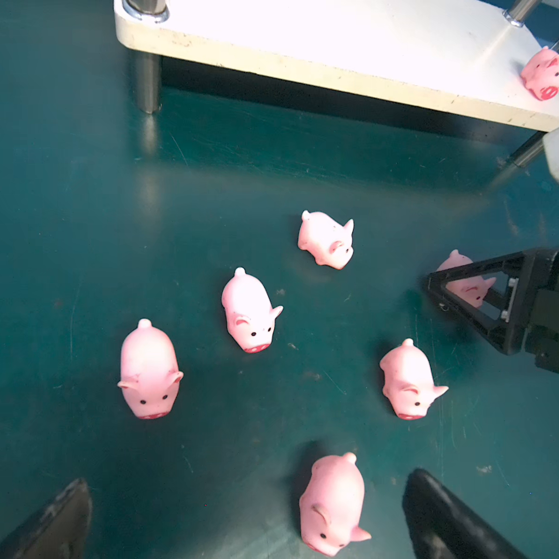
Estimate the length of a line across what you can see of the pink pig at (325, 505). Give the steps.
True size ≈ 3.5 cm
Endpoints: (299, 509), (363, 501)
Apparent size = sqrt((363 - 299)^2 + (509 - 501)^2) = 64 px
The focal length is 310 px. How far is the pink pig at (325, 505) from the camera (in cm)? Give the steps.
Depth = focal length * true size / apparent size = 310 * 3.5 / 64 = 17.0 cm
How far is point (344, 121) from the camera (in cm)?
33.4
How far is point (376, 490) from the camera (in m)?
0.20
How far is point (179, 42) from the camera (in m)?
0.22
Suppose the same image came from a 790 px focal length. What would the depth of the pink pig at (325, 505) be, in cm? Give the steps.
Depth = focal length * true size / apparent size = 790 * 3.5 / 64 = 43.2 cm
